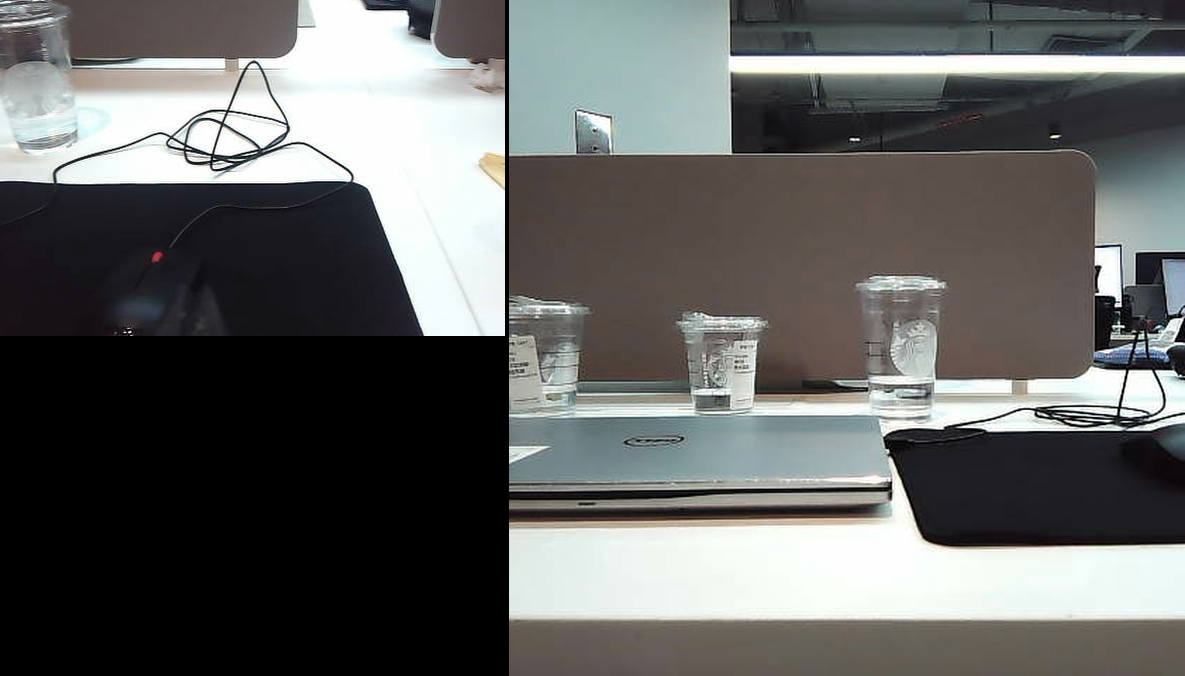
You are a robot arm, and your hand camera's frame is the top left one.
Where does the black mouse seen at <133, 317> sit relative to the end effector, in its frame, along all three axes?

Left 0.054m / down 0.149m / forward 0.106m

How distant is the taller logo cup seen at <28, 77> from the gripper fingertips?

0.422m

